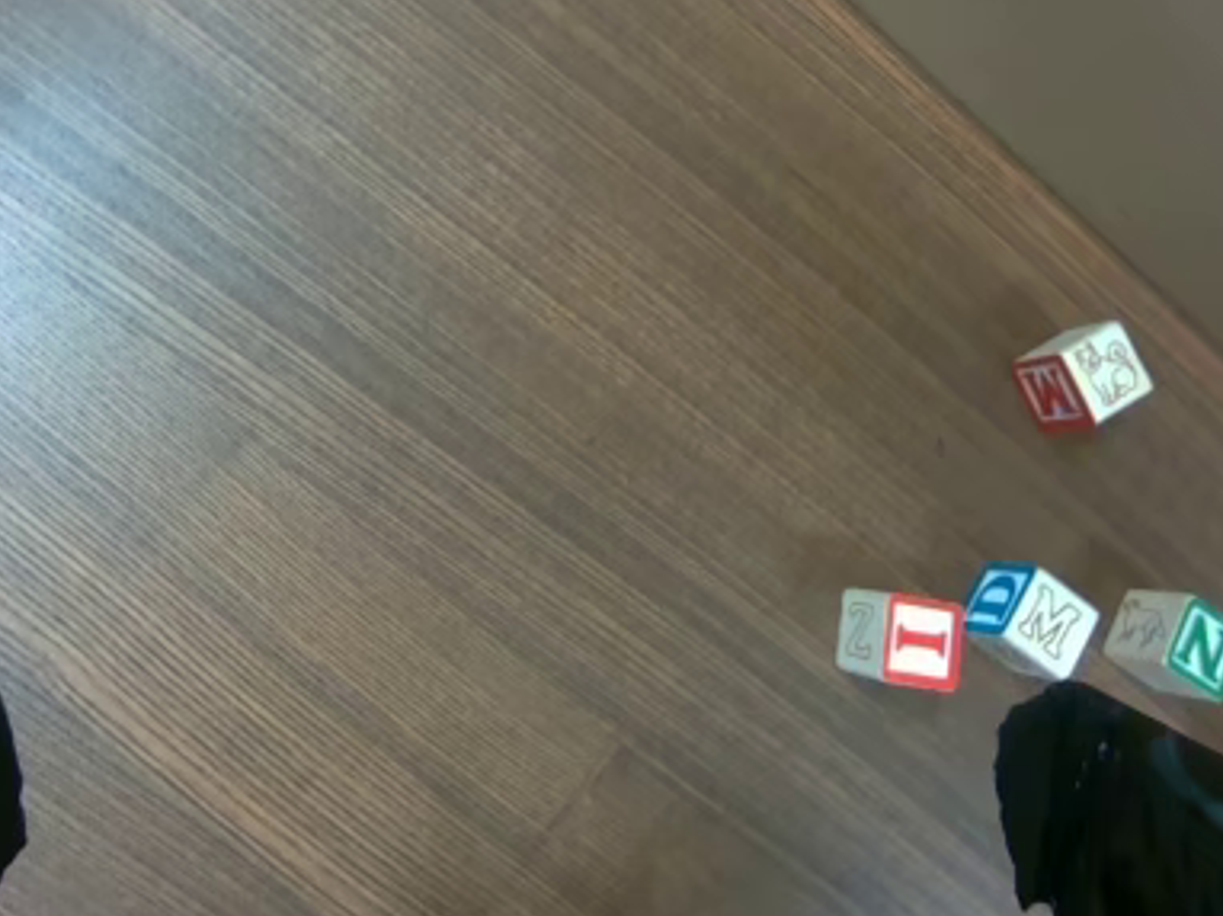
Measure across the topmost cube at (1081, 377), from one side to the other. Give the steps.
Physical size ~ 3.5 cm
Opposite edges: (1060, 338), (1106, 422)
Size in pixels = sqrt((1106 - 1060)**2 + (422 - 338)**2) = 96 px
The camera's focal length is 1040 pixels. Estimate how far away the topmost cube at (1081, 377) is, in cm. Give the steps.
Depth = focal length * physical size / size in pixels = 1040 * 3.5 / 96 = 37.9 cm
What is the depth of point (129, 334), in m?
0.343
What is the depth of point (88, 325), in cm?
34.1
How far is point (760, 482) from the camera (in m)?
0.384
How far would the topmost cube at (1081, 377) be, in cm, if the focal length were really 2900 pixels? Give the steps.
Depth = focal length * physical size / size in pixels = 2900 * 3.5 / 96 = 105.7 cm
